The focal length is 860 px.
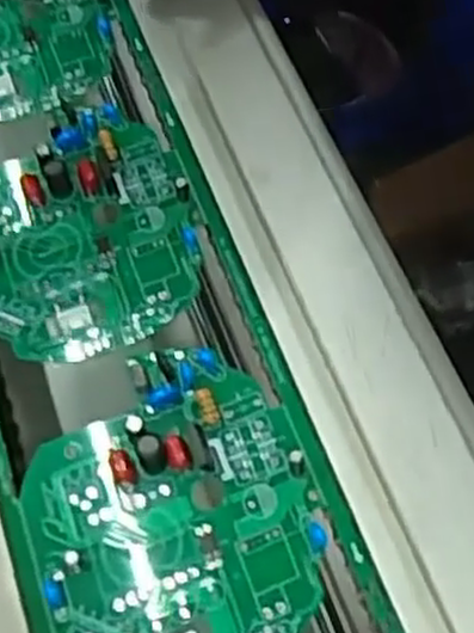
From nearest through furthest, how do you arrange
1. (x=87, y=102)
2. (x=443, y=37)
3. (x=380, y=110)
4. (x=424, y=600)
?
(x=424, y=600)
(x=87, y=102)
(x=380, y=110)
(x=443, y=37)

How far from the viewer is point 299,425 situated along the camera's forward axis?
28.0 centimetres

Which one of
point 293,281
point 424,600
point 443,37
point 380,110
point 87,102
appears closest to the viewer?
point 424,600

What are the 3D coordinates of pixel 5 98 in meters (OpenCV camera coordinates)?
(-0.088, -0.083, 0.330)

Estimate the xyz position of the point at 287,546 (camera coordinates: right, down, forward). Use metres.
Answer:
(0.015, 0.068, 0.267)

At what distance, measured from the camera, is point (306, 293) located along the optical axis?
28.7 centimetres

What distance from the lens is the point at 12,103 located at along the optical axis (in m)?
0.328

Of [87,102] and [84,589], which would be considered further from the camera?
[87,102]

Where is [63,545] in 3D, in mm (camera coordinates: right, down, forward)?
(-50, 66, 269)

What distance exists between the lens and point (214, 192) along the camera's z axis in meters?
0.306

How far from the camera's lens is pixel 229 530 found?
269mm

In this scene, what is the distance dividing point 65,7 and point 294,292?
15.9 cm

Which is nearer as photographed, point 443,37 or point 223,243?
point 223,243

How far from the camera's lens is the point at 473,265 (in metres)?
0.992

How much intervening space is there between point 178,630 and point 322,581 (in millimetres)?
43

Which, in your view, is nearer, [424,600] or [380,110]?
[424,600]

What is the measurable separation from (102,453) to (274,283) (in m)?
0.076

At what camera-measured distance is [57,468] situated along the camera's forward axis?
10.94 inches

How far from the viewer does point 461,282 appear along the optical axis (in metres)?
0.961

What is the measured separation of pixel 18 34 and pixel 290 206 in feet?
0.442

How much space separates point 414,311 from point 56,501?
0.413ft

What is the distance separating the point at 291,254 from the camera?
0.958 feet
